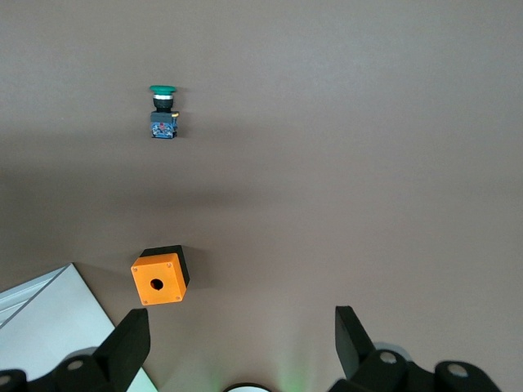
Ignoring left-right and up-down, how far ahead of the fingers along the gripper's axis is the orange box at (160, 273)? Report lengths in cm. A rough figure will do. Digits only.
36
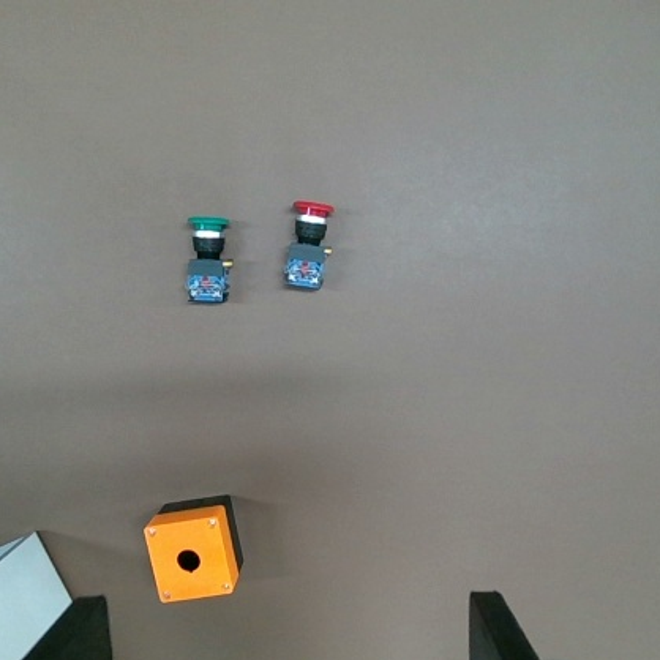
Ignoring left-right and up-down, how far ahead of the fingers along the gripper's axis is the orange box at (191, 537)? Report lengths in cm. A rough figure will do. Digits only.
40
